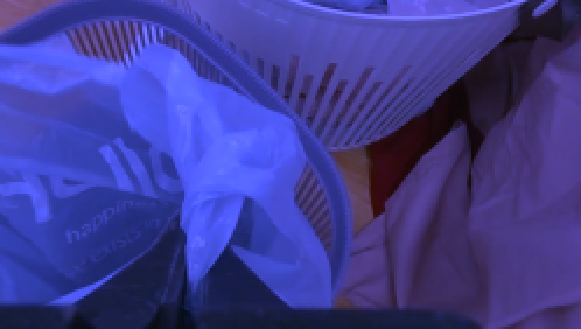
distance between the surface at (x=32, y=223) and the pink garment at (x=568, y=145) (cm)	36.1
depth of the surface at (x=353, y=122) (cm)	48.9
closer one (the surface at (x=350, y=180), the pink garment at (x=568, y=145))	pink garment at (x=568, y=145)
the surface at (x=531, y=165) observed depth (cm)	42.5
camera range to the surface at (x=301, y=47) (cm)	35.3
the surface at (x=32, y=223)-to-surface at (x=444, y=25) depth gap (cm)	7.4
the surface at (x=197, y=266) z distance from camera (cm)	9.7
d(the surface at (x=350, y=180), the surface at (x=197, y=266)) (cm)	51.2
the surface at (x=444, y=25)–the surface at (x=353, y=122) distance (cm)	17.8
